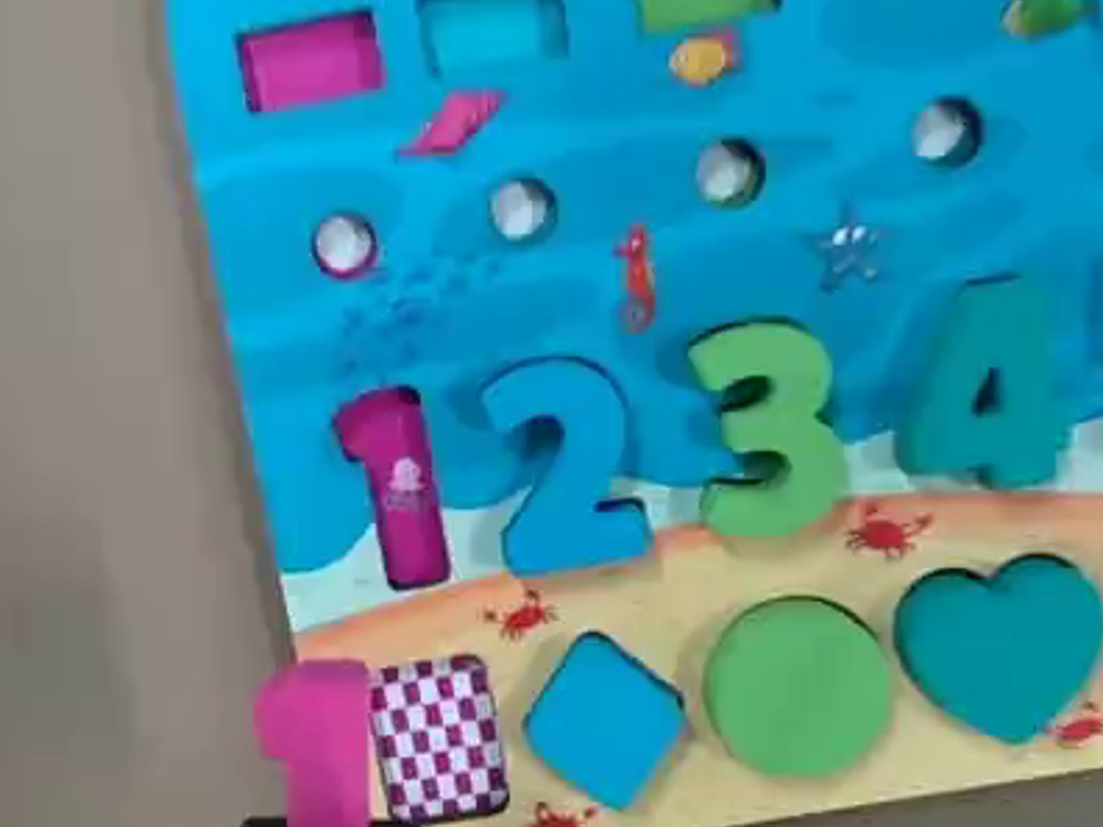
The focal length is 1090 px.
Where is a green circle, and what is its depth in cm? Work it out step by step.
Position in the image: (798, 680)
Edge pixels: (706, 687), (892, 687)
Span in the image = 892 - 706 = 186 px
Real span: about 3.5 cm
Depth = focal length * real span / span in the image = 1090 * 3.5 / 186 = 20.5 cm
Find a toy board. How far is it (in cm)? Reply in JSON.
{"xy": [750, 274], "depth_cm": 19.5}
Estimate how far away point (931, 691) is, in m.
0.202
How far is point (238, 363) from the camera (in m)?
0.200
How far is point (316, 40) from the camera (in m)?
0.192
